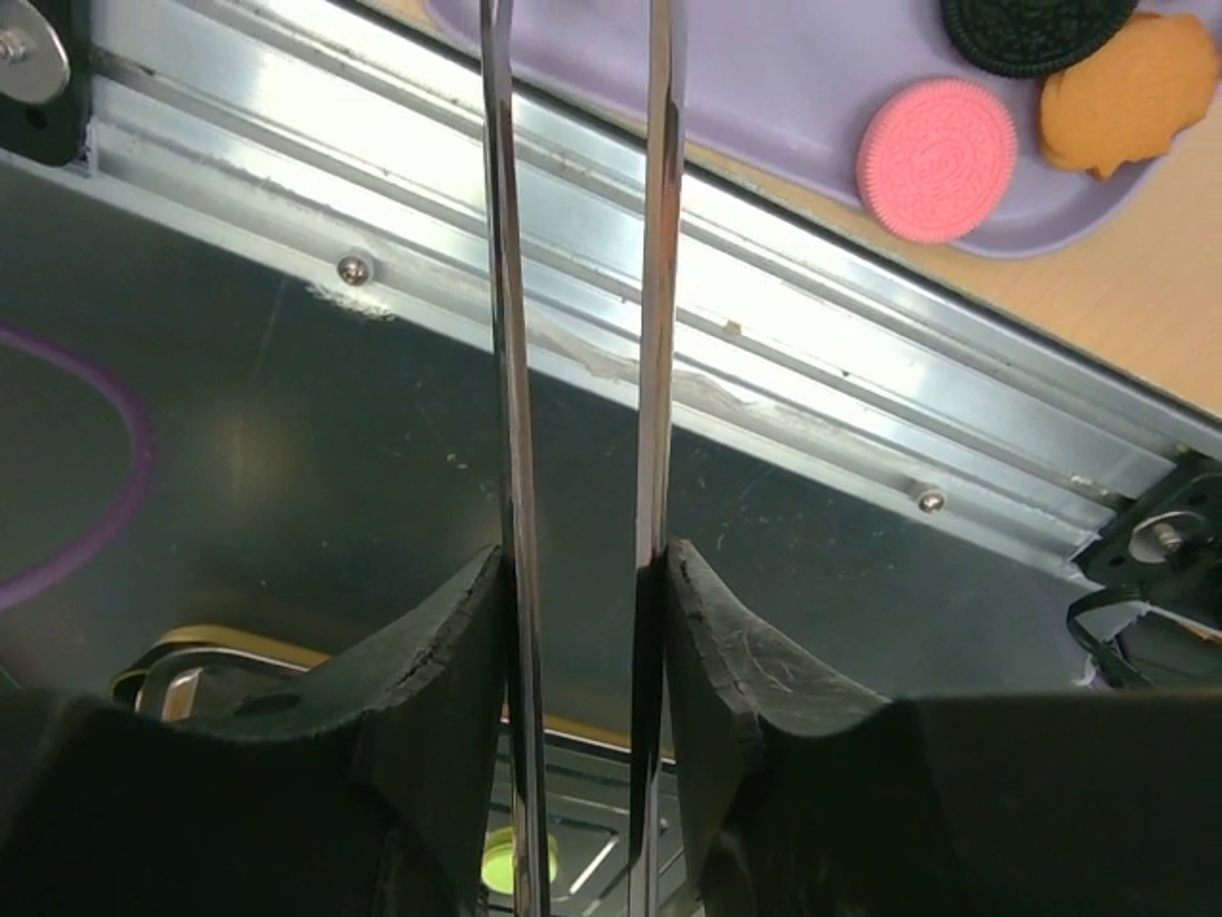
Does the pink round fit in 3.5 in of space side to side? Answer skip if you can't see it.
yes
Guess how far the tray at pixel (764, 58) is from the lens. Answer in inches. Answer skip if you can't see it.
approx. 8.2 in
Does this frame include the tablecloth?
no
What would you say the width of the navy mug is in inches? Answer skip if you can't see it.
skip
